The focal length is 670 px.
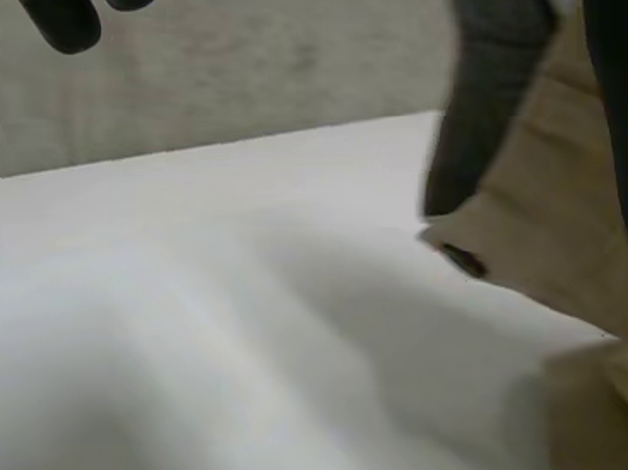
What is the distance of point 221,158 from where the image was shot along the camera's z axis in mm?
583

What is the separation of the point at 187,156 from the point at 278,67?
0.405ft

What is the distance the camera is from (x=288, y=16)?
0.61 meters

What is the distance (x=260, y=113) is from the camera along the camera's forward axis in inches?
24.98

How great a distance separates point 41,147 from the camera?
546mm

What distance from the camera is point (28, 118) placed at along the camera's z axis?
53.3cm

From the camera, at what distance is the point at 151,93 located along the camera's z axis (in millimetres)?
575

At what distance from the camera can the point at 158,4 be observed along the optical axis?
0.55 m

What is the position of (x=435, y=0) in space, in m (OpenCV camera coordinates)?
(0.128, -0.247, 0.692)

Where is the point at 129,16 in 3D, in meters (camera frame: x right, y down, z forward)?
(-0.151, -0.179, 0.543)

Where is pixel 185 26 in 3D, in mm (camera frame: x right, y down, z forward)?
(-110, -179, 569)

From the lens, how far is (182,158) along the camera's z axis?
0.58 metres

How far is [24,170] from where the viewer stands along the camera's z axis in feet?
1.79
